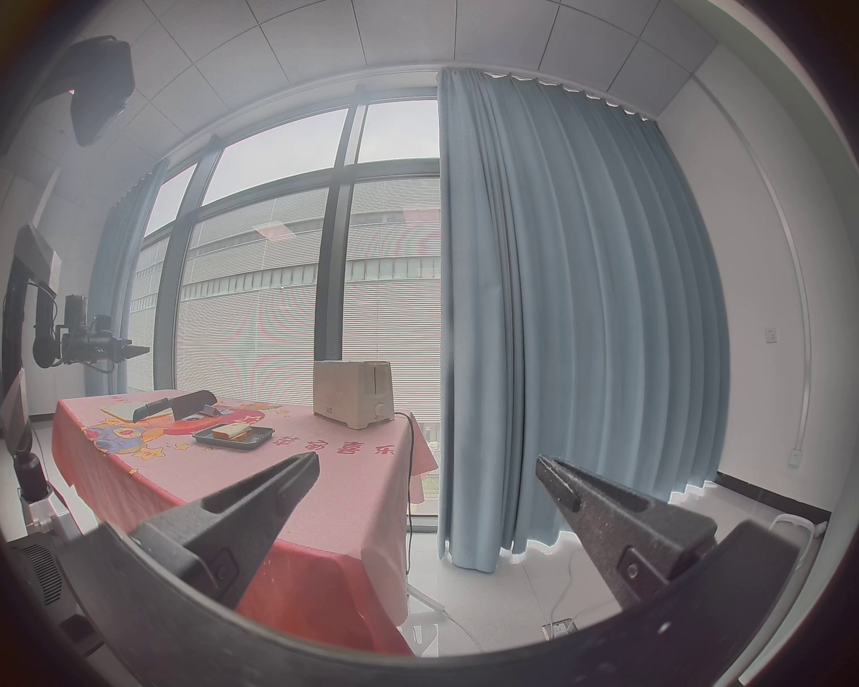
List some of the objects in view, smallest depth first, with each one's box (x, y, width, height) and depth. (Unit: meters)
1. bread slice: [211, 422, 40, 19]; 0.374 m
2. black plastic object: [192, 423, 82, 28]; 0.408 m

